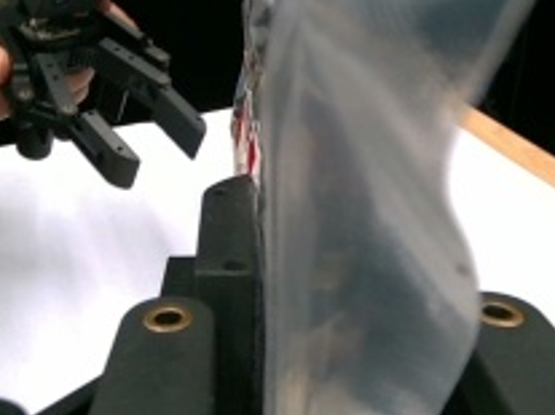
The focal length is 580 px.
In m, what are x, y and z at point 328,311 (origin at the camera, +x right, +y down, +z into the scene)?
(0.005, 0.011, 0.063)

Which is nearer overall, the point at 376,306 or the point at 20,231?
the point at 376,306

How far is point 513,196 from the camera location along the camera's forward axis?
539mm

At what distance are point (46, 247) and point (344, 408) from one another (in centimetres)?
43.5

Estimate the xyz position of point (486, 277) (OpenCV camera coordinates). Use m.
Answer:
(0.157, 0.052, 0.450)

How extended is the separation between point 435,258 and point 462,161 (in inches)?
21.80

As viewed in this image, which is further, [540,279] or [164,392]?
[540,279]

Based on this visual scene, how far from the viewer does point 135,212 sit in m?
0.499

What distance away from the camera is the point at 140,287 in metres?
0.427

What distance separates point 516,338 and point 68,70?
31.9cm

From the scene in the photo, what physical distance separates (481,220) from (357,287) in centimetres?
47.5

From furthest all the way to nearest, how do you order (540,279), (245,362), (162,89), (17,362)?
1. (540,279)
2. (17,362)
3. (162,89)
4. (245,362)

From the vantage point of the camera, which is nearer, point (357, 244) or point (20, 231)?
point (357, 244)

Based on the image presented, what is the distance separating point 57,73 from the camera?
0.305 metres

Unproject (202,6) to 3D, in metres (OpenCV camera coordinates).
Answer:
(-0.152, -0.406, 1.152)

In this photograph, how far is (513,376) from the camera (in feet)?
0.210

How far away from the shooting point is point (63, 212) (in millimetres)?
496

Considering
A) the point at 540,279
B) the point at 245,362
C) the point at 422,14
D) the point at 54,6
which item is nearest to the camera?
the point at 422,14

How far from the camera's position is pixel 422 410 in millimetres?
70

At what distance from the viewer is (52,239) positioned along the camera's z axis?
467 millimetres

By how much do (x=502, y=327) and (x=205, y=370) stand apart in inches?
1.43

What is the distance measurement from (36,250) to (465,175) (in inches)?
15.49

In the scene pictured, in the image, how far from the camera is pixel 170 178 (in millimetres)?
547
